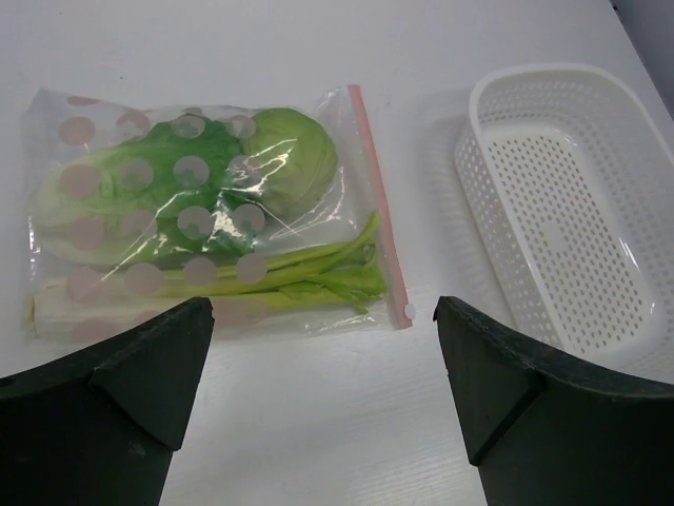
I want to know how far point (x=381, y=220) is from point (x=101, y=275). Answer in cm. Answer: Roughly 26.0 centimetres.
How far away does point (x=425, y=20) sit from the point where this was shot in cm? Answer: Approximately 56.2 centimetres.
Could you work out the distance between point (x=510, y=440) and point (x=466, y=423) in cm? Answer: Around 3.1 centimetres.
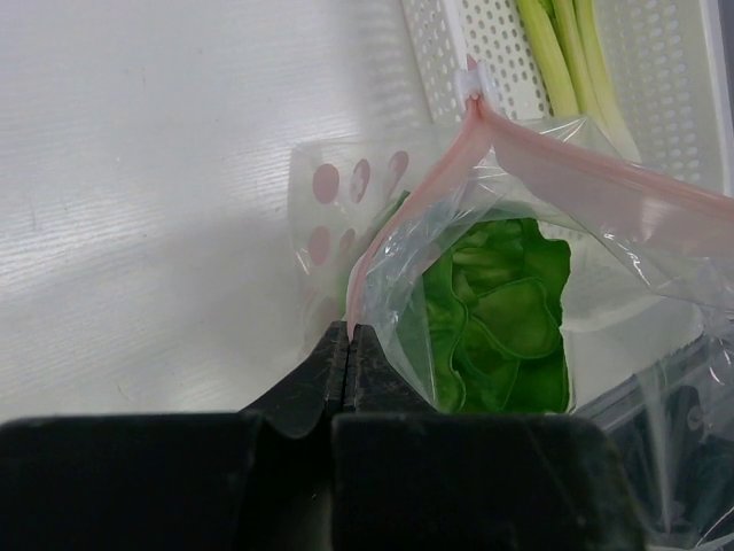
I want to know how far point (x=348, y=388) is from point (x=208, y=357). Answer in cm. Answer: Roughly 23.9 centimetres.
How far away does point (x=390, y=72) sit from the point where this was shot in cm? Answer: Approximately 34.1 centimetres.
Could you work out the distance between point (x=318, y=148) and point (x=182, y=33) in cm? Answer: Around 11.1 centimetres.
